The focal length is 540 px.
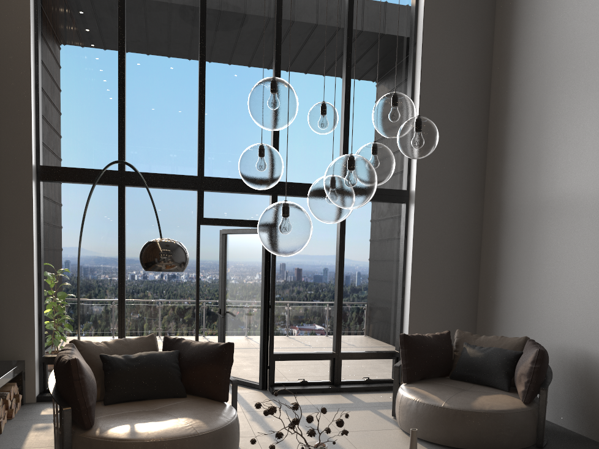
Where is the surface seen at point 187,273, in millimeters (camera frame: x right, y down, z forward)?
(-1309, 573, 6236)

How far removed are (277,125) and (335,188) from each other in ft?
1.56

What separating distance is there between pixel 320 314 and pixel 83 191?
306 centimetres

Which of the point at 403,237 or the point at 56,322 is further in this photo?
the point at 403,237

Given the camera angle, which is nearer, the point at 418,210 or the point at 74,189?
the point at 74,189

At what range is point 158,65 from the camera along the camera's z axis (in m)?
6.32

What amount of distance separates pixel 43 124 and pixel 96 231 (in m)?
1.23

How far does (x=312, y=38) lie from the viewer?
677 cm

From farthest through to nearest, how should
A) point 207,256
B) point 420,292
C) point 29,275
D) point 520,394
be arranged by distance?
point 207,256 → point 420,292 → point 29,275 → point 520,394

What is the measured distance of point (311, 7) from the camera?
6.79 metres

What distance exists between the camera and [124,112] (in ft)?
20.0

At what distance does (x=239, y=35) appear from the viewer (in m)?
6.56

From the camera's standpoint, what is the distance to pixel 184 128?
634cm

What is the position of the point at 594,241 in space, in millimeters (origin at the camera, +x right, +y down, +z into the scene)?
(2773, 160, 5070)

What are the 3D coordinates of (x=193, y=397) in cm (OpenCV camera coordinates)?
(-90, 145, 435)

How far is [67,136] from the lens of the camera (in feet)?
19.8

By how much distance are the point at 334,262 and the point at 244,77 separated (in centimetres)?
241

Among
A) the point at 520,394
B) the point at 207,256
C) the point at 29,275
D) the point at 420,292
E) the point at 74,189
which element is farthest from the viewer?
the point at 207,256

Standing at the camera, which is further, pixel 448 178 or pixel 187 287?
pixel 448 178

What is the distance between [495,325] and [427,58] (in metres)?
3.33

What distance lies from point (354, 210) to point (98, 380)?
12.3 feet

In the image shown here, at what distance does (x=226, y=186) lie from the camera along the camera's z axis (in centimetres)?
631

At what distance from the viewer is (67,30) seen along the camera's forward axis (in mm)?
6108
